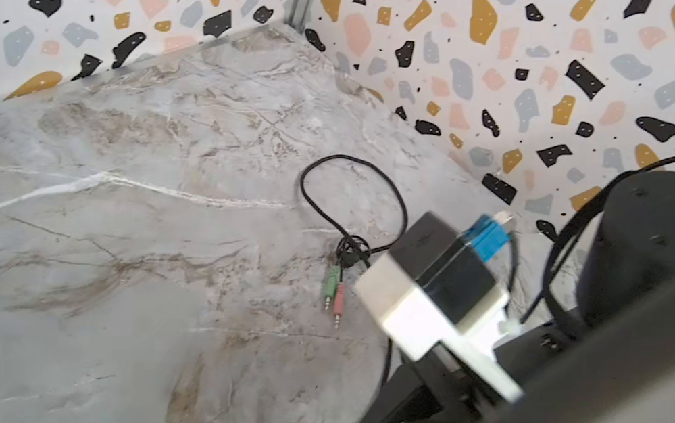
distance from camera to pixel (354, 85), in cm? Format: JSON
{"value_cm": 71.5}
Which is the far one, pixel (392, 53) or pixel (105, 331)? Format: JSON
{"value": "pixel (392, 53)"}
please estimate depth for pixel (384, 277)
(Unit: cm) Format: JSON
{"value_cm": 18.0}
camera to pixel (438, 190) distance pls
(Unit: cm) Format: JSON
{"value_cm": 62.9}
